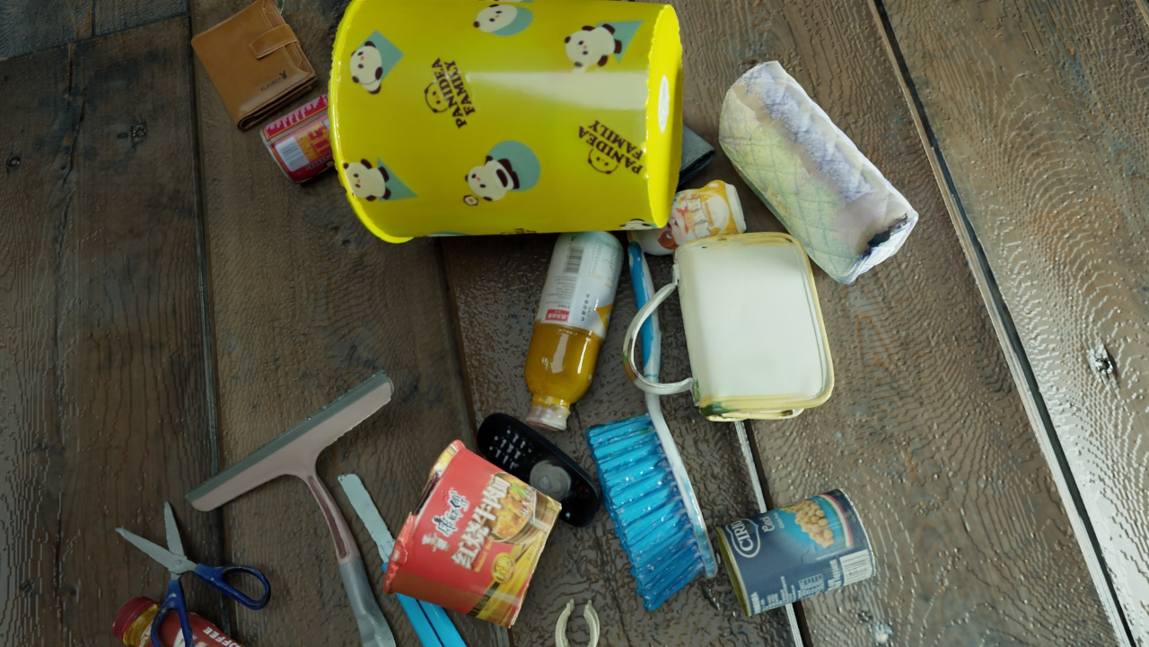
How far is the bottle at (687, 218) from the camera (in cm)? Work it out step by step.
Edge pixels: (629, 236), (741, 203)
Real size parallel to the image plane ≈ 11.0 cm
Size in pixels = √((741 − 629)² + (236 − 203)²) = 117 px
Focal length ≈ 820 px
Distance from the camera = focal length × real size / size in pixels = 820 × 11.0 / 117 = 77.1 cm
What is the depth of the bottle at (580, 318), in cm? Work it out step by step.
Edge pixels: (598, 231), (549, 431)
Real size parallel to the image plane ≈ 19.0 cm
Size in pixels = √((598 − 549)² + (431 − 231)²) = 206 px
Distance from the camera = focal length × real size / size in pixels = 820 × 19.0 / 206 = 75.6 cm
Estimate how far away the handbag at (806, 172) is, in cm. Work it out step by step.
Edge pixels: (729, 88), (888, 258)
Real size parallel to the image plane ≈ 21.0 cm
Size in pixels = √((888 − 729)² + (258 − 88)²) = 233 px
Distance from the camera = focal length × real size / size in pixels = 820 × 21.0 / 233 = 73.9 cm
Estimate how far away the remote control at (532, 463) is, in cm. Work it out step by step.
Edge pixels: (482, 421), (597, 512)
Real size parallel to the image plane ≈ 13.2 cm
Size in pixels = √((597 − 482)² + (512 − 421)²) = 147 px
Distance from the camera = focal length × real size / size in pixels = 820 × 13.2 / 147 = 73.6 cm
